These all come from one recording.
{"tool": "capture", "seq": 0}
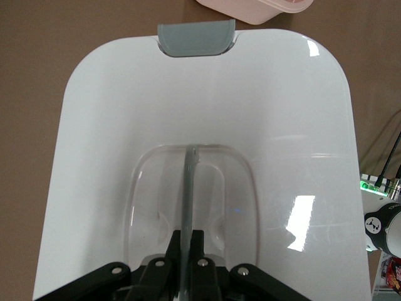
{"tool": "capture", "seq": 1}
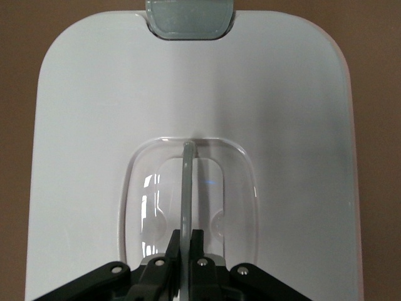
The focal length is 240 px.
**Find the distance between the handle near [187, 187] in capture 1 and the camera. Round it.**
18cm.

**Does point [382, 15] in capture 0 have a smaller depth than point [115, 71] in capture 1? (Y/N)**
N.

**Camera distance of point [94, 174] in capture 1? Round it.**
21cm.

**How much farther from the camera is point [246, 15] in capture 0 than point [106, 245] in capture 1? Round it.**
26cm.

